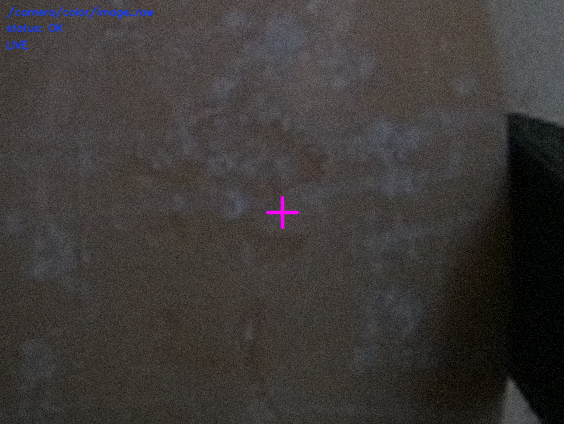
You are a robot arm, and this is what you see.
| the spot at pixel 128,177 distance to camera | 0.073 m |
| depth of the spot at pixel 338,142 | 0.076 m |
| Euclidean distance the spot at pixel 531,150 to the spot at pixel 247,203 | 0.031 m |
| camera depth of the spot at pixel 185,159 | 0.073 m |
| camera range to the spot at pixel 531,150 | 0.092 m |
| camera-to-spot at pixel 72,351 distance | 0.074 m |
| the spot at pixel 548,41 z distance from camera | 0.121 m |
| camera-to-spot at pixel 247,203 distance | 0.074 m |
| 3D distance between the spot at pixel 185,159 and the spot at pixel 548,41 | 0.064 m |
